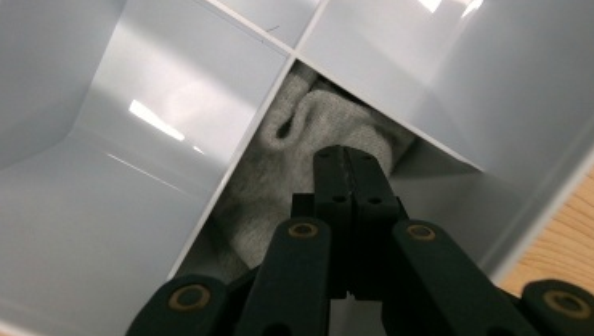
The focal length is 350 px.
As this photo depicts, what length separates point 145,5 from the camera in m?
0.128

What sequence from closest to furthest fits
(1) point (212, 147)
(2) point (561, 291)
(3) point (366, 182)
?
(2) point (561, 291), (3) point (366, 182), (1) point (212, 147)

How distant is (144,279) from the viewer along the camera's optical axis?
0.320 ft

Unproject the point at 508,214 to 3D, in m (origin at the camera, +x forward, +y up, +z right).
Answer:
(0.081, -0.011, 0.051)

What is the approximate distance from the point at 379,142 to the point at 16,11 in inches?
4.05

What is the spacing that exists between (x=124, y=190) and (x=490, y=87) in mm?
131

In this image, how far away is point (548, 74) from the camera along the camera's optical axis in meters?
0.089

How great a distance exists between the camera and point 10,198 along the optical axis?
104 mm

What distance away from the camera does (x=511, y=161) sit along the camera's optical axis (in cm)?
8.7

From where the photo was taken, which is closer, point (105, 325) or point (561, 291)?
point (561, 291)

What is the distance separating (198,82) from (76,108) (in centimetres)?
4.6

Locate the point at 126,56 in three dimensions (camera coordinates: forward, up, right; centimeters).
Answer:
(13.3, 4.2, -6.4)

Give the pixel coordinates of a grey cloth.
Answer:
(294,157)

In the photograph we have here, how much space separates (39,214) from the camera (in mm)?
104

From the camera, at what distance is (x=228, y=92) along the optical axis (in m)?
0.138

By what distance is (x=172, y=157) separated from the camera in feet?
0.475

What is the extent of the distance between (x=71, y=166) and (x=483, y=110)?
142mm

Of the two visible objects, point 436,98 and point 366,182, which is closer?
point 366,182
